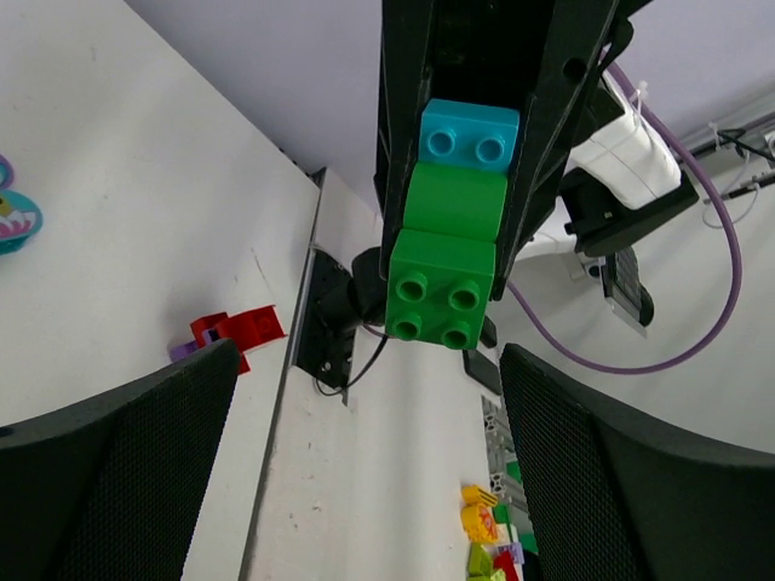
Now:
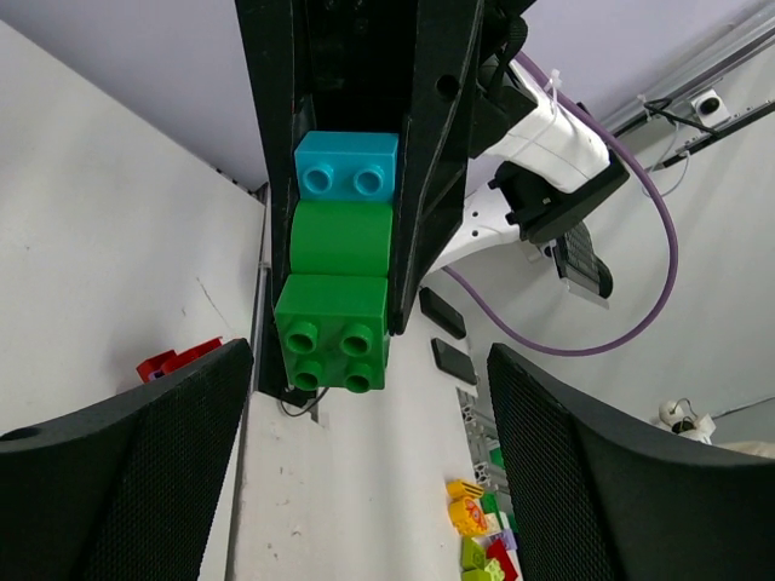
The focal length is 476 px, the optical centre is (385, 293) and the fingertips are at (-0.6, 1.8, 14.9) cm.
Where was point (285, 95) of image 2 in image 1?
[416, 60]
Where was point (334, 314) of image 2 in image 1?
[447, 267]
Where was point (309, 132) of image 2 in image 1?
[432, 99]
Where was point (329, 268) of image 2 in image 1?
[442, 227]
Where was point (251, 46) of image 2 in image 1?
[389, 12]
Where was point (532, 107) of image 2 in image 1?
[619, 113]
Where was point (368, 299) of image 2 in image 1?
[480, 258]
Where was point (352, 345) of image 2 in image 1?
[458, 300]
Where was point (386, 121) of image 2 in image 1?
[502, 100]
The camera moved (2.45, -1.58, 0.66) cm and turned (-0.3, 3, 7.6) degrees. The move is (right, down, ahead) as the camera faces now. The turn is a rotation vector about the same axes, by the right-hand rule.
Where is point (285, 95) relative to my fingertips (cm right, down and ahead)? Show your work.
Same point in image 1: (416, 60)
Lens distortion: small
Without the rotation = (416, 60) rotated by (0.3, -3, -7.6) degrees = (360, 57)
Parallax in x = 360 - 285 = 75 px
Pixels from centre = 360 - 385 = -25 px
Depth = (focal length × move right - pixels from centre × move ahead) / parallax = (476 × 2.45 - (-25) × 0.66) / 75 = (1166.2 - (-16.5)) / 75 = 1182.7 / 75 = 15.8 cm
Right of the camera = (x - centre x) × depth / focal length = (285 - 385) × 15.8 / 476 = -3.3 cm
Down from the camera = (y - centre y) × depth / focal length = (95 - 293) × 15.8 / 476 = -6.6 cm
From the fingertips = (right, down, depth) - fingertips = (-3.3, -6.6, 15.8) - (-0.6, 1.8, 14.9) = (-2.7, -8.4, 0.9) cm
Would the fingertips close on that exact spot? no
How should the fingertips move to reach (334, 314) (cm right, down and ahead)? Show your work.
Same point in image 1: (447, 267)
Lens distortion: small
Without the rotation = (447, 267) rotated by (0.3, -3, -7.6) degrees = (418, 258)
Parallax in x = 418 - 334 = 84 px
Pixels from centre = 418 - 385 = 33 px
Depth = (focal length × move right - pixels from centre × move ahead) / parallax = (476 × 2.45 - 33 × 0.66) / 84 = (1166.2 - 21.78) / 84 = 1144.42 / 84 = 13.6 cm
Right of the camera = (x - centre x) × depth / focal length = (334 - 385) × 13.6 / 476 = -1.5 cm
Down from the camera = (y - centre y) × depth / focal length = (314 - 293) × 13.6 / 476 = 0.6 cm
From the fingertips = (right, down, depth) - fingertips = (-1.5, 0.6, 13.6) - (-0.6, 1.8, 14.9) = (-0.9, -1.2, -1.3) cm
Would the fingertips close on that exact spot? maybe
